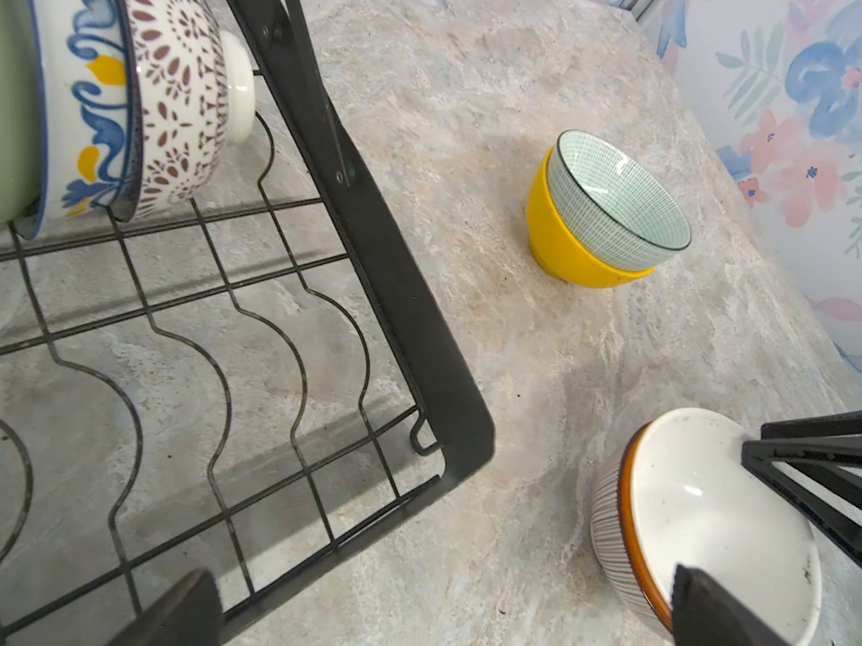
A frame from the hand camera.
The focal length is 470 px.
Q1. Which item is farther from the fingertips of the robot's gripper, the yellow bowl near (560, 254) or the dish rack near (372, 239)?
A) the yellow bowl
B) the dish rack
A1. A)

Q2. Would you say my fingertips are to the left of the white bowl near (682, 507)?
A) Yes
B) No
A2. A)

Q3. Would a 3 inches advance along the gripper axis move the fingertips beyond the level of the white bowl near (682, 507)?
A) No
B) Yes
A3. A)

Q4. With respect to the picture, does the white bowl near (682, 507) head down or up to reach the yellow bowl near (560, 254)?
A) up
B) down
A4. A)

